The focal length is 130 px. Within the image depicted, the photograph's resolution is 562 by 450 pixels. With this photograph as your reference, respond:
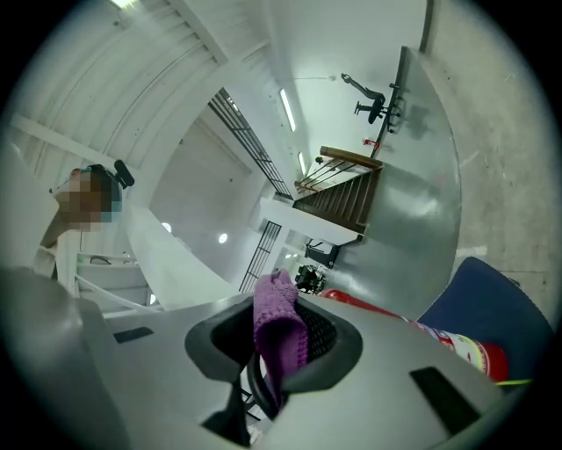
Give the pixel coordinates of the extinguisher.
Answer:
(443, 341)

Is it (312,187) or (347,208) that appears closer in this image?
(347,208)

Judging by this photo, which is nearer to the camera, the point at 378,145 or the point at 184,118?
the point at 184,118

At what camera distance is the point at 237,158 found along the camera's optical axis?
19.667ft

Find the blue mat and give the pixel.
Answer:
(492, 299)

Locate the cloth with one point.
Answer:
[279, 327]

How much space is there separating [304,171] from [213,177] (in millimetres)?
3824

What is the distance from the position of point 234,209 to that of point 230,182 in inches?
56.86

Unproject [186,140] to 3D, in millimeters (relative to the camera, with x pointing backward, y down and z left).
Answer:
(-3654, -3161, 3296)

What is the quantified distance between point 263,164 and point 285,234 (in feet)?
10.970

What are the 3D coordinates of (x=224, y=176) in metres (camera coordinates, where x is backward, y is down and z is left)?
(-5.707, -2.456, 2.557)

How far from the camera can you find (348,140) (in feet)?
9.626

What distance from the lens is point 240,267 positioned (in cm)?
686.7

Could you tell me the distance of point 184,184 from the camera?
422.9 centimetres

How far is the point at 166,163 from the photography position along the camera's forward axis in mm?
1159

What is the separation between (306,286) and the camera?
454.5cm

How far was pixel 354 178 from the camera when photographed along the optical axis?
102.96 inches

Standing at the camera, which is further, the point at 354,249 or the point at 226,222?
the point at 226,222

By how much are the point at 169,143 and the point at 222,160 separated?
16.161 ft

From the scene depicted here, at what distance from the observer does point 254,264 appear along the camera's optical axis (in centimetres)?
672.0
